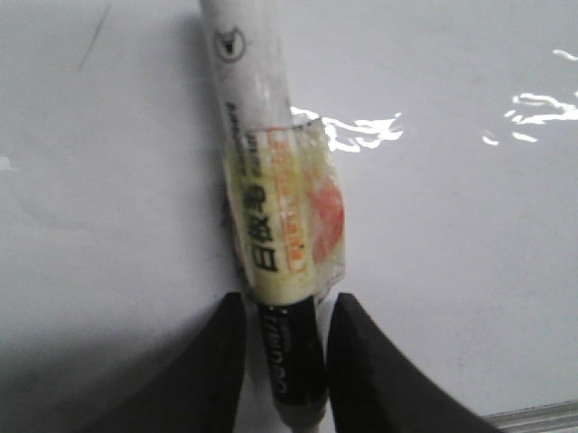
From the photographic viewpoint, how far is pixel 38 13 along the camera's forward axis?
10.6 centimetres

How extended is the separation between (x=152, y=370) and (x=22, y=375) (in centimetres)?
3.4

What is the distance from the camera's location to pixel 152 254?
0.399ft

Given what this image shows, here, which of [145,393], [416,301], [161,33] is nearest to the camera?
[145,393]

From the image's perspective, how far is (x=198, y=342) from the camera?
0.286ft

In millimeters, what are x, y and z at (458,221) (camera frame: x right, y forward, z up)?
(51, 134, -7)

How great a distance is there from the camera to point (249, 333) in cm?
13.0

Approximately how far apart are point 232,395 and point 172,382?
22 millimetres

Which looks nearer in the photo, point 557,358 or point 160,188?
point 160,188

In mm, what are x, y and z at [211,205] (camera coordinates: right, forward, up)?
(-21, 122, -2)

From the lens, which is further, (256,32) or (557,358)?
(557,358)

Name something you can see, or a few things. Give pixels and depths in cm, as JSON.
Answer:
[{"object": "whiteboard marker", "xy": [263, 180], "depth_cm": 9.2}, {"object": "board", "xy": [452, 271], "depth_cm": 13.7}]

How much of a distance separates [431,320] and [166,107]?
101mm

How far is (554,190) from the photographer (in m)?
0.137

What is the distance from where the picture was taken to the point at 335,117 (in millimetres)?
122

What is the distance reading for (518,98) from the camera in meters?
0.129

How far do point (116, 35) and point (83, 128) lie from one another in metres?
0.024

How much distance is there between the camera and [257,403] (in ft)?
0.447
